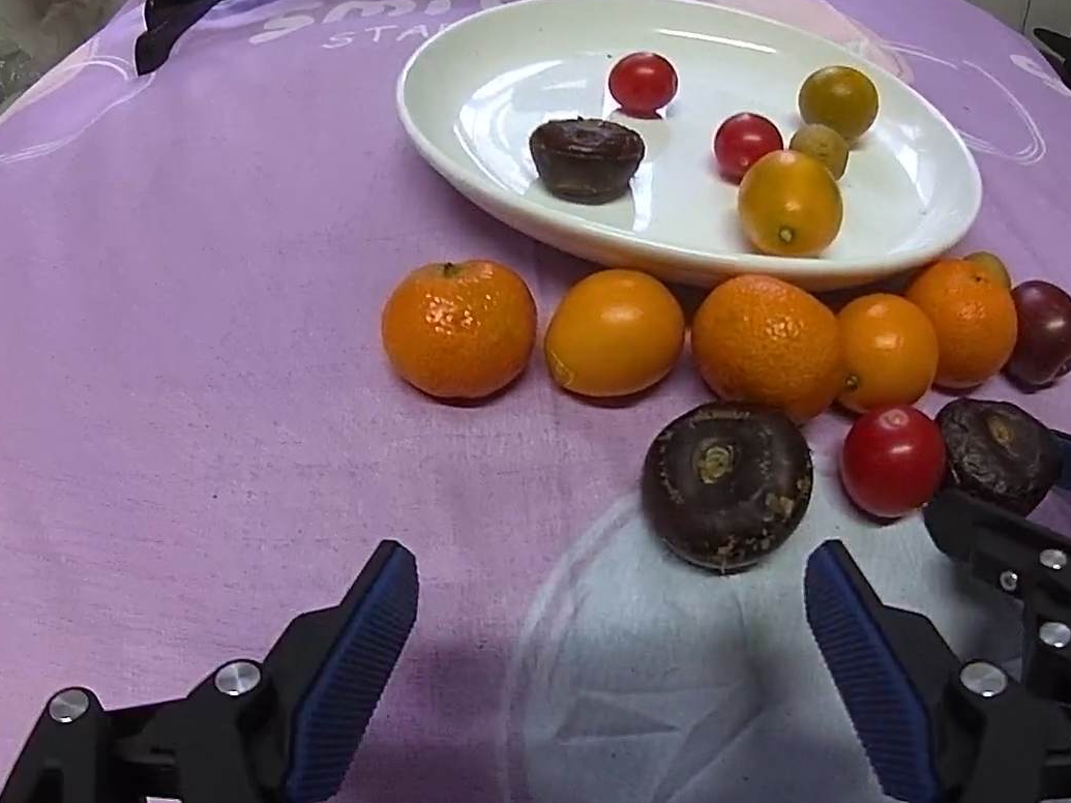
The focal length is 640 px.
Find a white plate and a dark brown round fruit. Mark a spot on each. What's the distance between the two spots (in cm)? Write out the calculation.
White plate: at (517, 65), depth ≈ 29.0 cm
Dark brown round fruit: at (731, 472), depth ≈ 14.8 cm
Offset across the image ≈ 19.8 cm
Depth offset = 29.0 - 14.8 = 14.2 cm
Distance = sqrt(offset across the image^2 + depth offset^2) = sqrt(19.8^2 + 14.2^2) = 24.4 cm
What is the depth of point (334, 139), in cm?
25.4
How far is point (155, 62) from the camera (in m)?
0.324
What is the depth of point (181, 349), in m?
0.177
